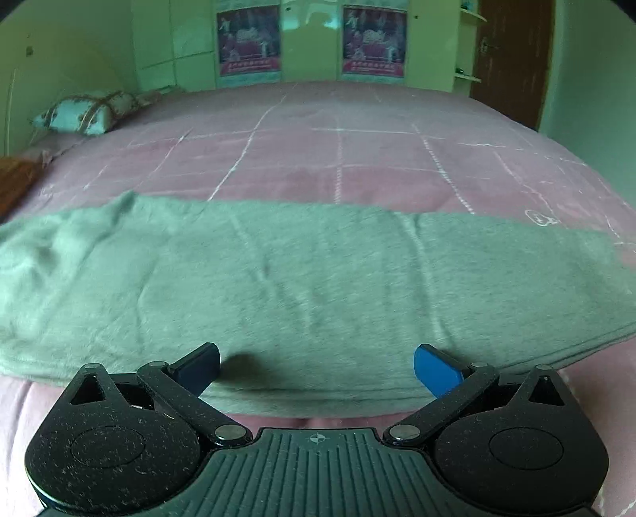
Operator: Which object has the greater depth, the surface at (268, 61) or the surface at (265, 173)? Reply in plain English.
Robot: Farther: the surface at (268, 61)
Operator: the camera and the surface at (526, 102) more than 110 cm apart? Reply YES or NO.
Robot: YES
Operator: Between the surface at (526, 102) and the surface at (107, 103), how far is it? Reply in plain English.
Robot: Roughly 299.8 cm in a straight line.
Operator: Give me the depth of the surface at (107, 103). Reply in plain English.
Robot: The depth is 69.7 cm.
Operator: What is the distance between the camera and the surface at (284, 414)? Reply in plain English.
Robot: Approximately 13.3 cm.
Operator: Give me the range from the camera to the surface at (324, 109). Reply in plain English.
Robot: Somewhere near 60.2 cm.
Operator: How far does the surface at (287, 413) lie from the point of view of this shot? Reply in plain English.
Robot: It's 13.4 cm away.
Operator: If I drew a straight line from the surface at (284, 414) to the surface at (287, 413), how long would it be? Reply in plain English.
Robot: Around 0.2 cm, point to point.
